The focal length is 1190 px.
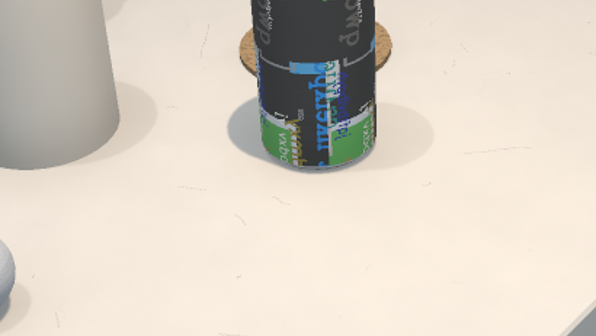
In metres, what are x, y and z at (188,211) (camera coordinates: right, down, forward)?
(-0.059, 0.023, 0.638)

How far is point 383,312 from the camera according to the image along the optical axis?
566 mm

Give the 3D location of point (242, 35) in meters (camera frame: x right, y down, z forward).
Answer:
(-0.037, -0.088, 0.793)

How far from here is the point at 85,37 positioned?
652 mm

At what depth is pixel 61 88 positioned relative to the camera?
2.145ft

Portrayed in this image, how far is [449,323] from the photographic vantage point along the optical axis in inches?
21.92

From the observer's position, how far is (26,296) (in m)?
0.59

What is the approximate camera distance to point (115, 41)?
79.5cm

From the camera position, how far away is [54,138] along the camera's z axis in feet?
2.19

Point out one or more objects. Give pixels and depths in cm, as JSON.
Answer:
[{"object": "can", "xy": [314, 44], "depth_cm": 61.2}, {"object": "mug", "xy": [16, 47], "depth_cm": 63.2}]

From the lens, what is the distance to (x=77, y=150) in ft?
2.23
